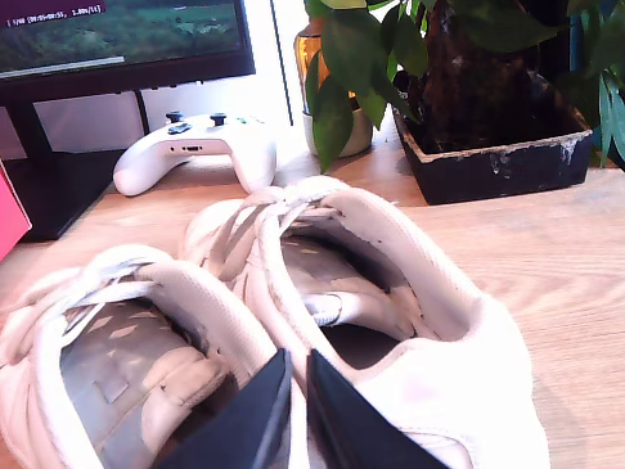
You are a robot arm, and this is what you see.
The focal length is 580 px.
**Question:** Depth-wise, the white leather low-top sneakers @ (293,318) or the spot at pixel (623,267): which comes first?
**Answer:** In the comparison between the white leather low-top sneakers @ (293,318) and the spot at pixel (623,267), the closer to the camera is the white leather low-top sneakers @ (293,318).

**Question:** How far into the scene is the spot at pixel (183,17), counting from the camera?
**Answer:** In camera coordinates, the spot at pixel (183,17) has a depth of 41.7 centimeters.

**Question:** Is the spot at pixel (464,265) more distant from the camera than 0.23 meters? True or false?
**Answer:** True

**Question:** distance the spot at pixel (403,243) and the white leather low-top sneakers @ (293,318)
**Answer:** Taking depth into account, the spot at pixel (403,243) and the white leather low-top sneakers @ (293,318) are 7.1 centimeters apart.

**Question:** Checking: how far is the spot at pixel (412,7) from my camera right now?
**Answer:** The depth of the spot at pixel (412,7) is 43.5 centimeters.

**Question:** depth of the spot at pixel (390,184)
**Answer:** The distance between the lens and the spot at pixel (390,184) is 49.0 centimeters.

